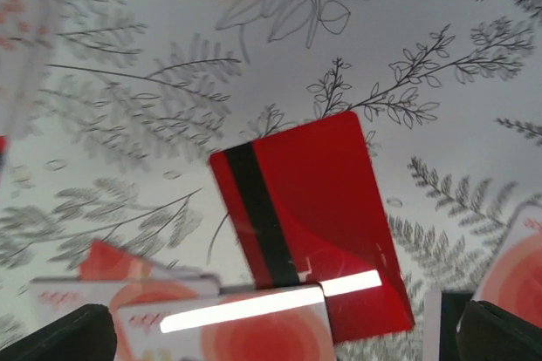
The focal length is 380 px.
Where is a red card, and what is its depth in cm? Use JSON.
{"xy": [295, 176], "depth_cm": 13.0}
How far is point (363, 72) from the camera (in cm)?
11.7
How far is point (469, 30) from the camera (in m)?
0.109
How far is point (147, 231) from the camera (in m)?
0.145
